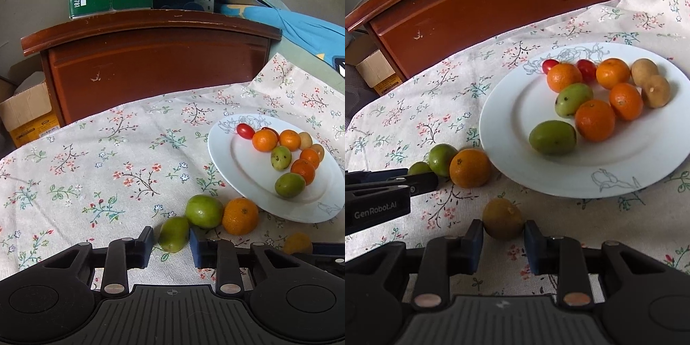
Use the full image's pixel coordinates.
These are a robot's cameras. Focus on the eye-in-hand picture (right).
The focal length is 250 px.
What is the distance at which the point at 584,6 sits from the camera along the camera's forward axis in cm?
32.9

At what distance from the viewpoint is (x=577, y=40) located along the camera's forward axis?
288mm

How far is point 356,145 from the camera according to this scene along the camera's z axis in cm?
33.8

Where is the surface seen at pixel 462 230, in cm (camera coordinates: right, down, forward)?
(-4.3, 4.6, 19.2)

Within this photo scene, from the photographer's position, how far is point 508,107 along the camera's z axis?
0.809 ft

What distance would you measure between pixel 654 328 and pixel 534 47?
33.5cm

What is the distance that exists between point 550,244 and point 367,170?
285 millimetres

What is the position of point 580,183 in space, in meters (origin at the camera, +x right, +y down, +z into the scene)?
(0.042, 0.008, 0.167)

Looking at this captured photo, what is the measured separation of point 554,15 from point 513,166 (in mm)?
290

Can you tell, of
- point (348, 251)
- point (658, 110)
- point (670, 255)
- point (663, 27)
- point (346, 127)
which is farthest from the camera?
point (346, 127)

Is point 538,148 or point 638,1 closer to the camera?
point 538,148

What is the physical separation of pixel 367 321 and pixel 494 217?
0.331ft

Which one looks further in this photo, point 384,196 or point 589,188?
point 589,188

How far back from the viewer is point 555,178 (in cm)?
17.7

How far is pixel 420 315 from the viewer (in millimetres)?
50

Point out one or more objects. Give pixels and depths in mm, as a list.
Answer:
- dull yellow-brown fruit [502,218]: 141 mm
- white plate [676,148]: 157 mm

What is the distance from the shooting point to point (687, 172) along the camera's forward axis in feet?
0.513

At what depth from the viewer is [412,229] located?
0.684 feet
